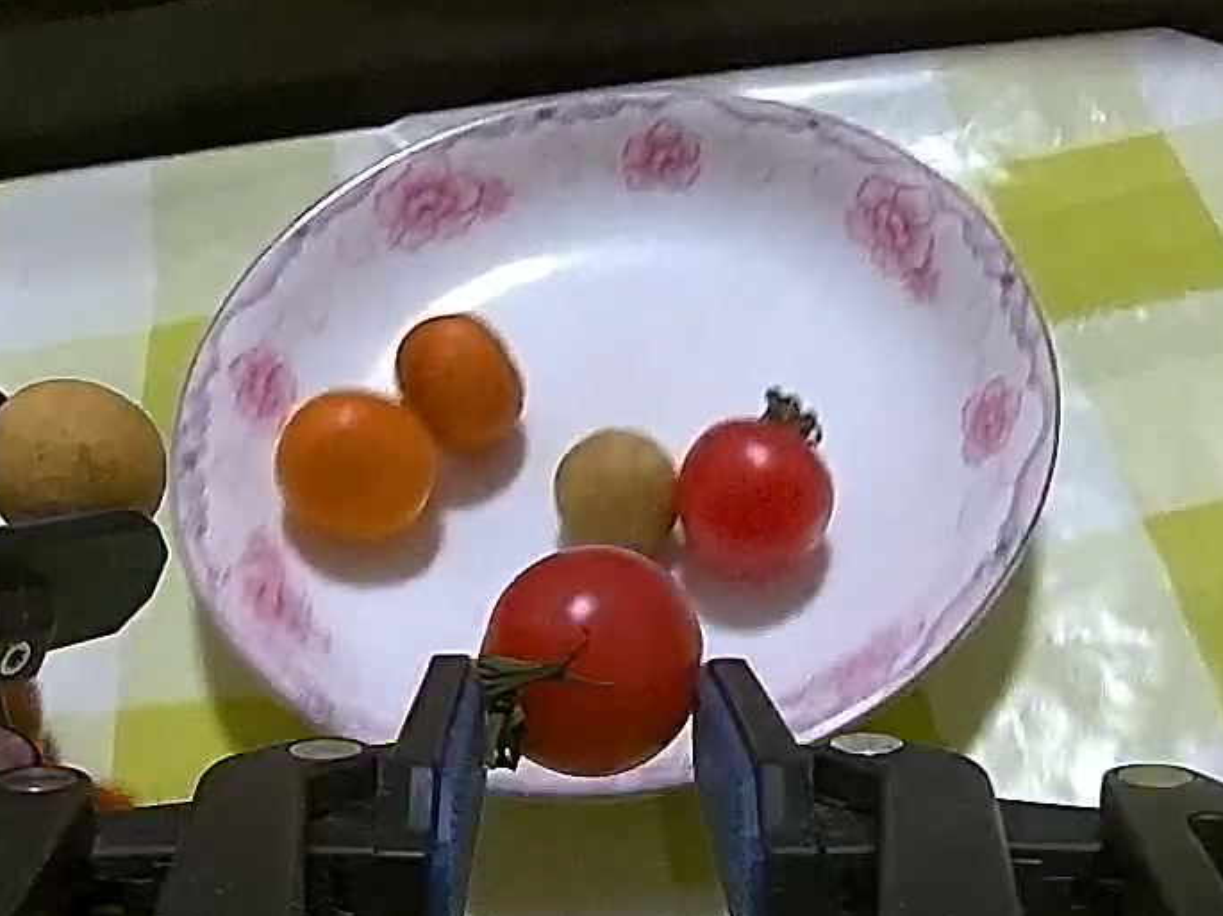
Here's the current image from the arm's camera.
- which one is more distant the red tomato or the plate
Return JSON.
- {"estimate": "plate"}
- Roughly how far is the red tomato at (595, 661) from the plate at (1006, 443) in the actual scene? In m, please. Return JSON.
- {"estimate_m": 0.137}
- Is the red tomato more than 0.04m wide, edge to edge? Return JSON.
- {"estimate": false}
